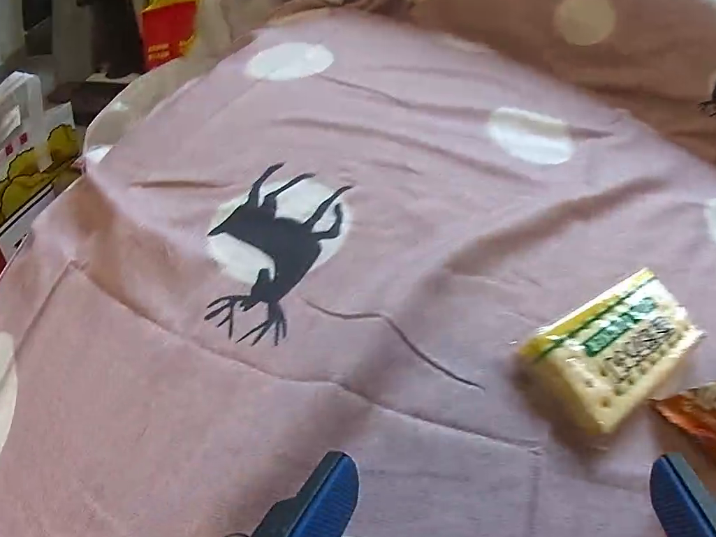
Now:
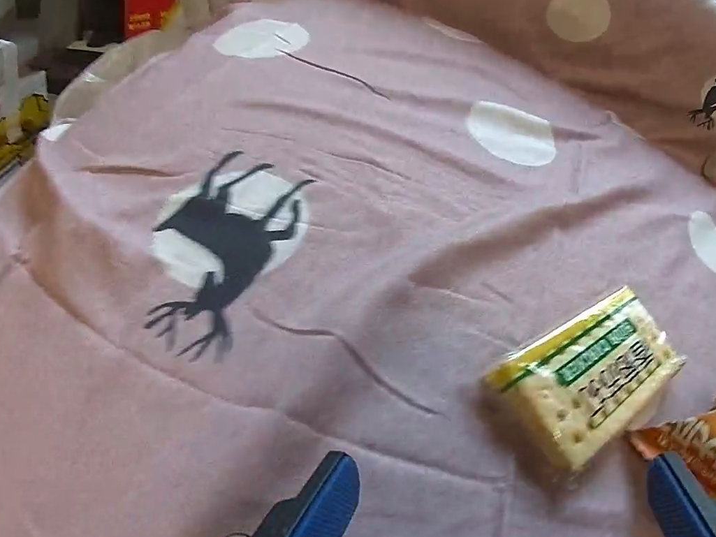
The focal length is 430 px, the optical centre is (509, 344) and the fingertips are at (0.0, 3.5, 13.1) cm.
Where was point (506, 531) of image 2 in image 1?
[543, 490]
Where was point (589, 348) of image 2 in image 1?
[613, 323]
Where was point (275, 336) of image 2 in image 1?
[326, 321]
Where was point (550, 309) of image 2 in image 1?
[575, 290]
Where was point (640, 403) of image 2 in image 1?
[664, 373]
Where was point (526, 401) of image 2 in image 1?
[556, 371]
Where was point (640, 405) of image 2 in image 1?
[663, 374]
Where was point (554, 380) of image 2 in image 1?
[582, 351]
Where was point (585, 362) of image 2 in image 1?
[609, 335]
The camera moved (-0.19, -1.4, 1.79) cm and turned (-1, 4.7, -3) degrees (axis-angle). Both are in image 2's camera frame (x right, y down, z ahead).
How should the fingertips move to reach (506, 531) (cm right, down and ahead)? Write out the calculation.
Same point in image 1: (543, 490)
Lens distortion: too large to triangulate
Estimated depth ≈ 15.2 cm
Right of the camera ≈ -0.1 cm
Down from the camera ≈ 7.1 cm
Offset = (right, down, depth) - fingertips = (-0.1, 7.1, 15.2) - (0.0, 3.5, 13.1) = (-0.1, 3.6, 2.1) cm
Would closing now pinch that exact spot? no
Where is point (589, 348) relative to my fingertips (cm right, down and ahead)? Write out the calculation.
Same point in image 1: (613, 323)
Lens distortion: small
With the camera's turn undone = (613, 323) rotated by (1, -4.7, 3) degrees = (578, 320)
Shift in y = 320 - 348 = -28 px
Pixels from centre = 320 - 344 = -24 px
Depth = (focal length × move down - pixels from centre × move ahead) / shift = (430 × (-1.4) - (-24) × 1.79) / (-28) = (-602 - (-42.96)) / (-28) = -559.04 / (-28) = 20.0 cm
Right of the camera = (x - centre x) × depth / focal length = (589 - 509) × 20.0 / 430 = 3.7 cm
Down from the camera = (y - centre y) × depth / focal length = (348 - 344) × 20.0 / 430 = 0.2 cm
Offset = (right, down, depth) - fingertips = (3.7, 0.2, 20.0) - (0.0, 3.5, 13.1) = (3.7, -3.3, 6.9) cm
Would closing now pinch that exact spot? no
